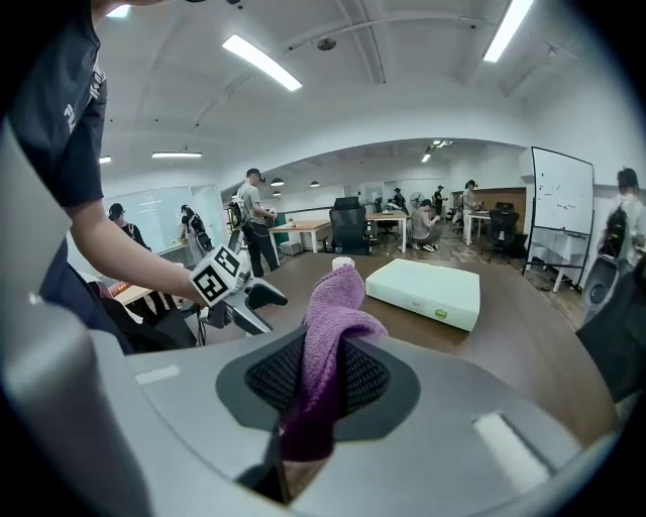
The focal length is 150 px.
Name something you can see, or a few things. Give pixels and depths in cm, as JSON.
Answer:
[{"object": "cloth", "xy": [332, 321], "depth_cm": 8.9}]

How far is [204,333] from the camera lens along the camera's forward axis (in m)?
0.36

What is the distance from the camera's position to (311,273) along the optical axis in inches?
28.79

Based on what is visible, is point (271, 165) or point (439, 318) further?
point (271, 165)

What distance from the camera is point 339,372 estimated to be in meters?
0.09

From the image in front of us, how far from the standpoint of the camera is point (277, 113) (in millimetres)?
2847

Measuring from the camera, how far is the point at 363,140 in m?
2.47

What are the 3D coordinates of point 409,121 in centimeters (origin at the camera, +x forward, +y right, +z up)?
(199.0, 151.8, 231.4)

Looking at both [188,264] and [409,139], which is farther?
[188,264]

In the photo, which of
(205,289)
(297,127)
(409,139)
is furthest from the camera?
(297,127)

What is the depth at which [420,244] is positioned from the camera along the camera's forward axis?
9.797 feet

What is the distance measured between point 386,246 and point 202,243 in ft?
14.51

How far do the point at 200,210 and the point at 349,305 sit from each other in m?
6.01

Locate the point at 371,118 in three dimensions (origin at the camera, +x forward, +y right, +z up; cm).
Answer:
(224.0, 90.4, 250.0)

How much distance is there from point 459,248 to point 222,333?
4032 millimetres

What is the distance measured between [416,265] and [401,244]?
3257mm

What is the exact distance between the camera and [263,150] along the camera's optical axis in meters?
3.40

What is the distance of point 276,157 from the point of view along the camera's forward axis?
3345 mm
